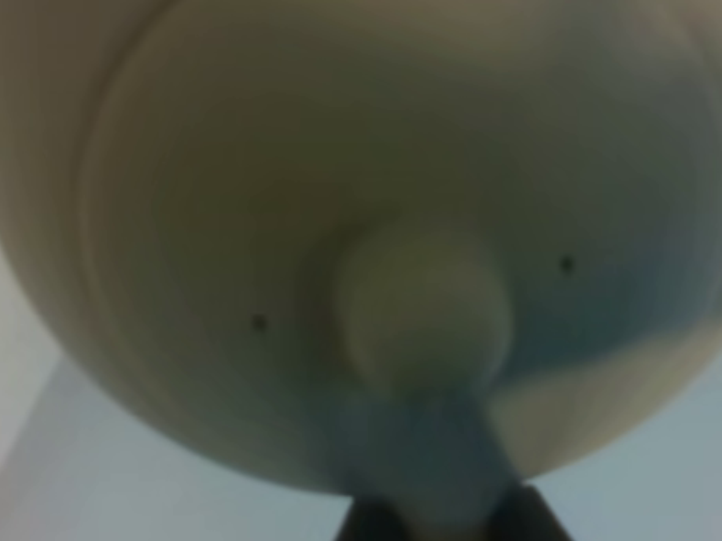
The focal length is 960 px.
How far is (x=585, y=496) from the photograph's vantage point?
1.527ft

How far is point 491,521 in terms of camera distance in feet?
0.347

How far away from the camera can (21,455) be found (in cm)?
56.4

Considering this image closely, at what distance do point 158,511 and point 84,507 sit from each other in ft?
0.170

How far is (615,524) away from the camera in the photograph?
46.5 centimetres

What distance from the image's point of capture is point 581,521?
470mm

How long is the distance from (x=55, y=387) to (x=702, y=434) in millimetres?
337

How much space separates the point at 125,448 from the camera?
0.531m

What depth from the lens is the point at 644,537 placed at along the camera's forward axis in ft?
1.508

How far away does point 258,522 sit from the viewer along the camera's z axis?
0.510 meters

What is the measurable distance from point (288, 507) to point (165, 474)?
0.243ft

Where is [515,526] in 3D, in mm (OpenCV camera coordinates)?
(17, 28, 102)

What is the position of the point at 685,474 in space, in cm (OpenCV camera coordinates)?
(14.6, 9.2, 42.6)

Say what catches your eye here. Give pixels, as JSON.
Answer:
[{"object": "brown teapot", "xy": [401, 180]}]
